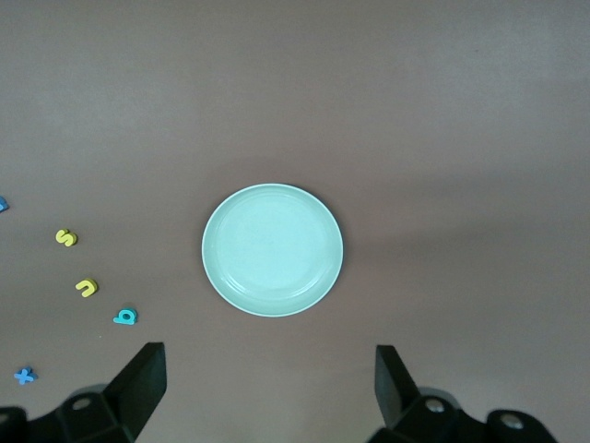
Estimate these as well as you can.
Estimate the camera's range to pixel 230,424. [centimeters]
60.8 cm
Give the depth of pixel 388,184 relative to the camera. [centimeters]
50.5 cm
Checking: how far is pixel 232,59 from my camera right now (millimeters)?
460 mm
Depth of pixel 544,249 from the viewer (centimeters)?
53.4 cm
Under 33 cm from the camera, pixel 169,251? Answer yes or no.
no
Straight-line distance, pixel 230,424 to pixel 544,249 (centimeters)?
58.1 cm
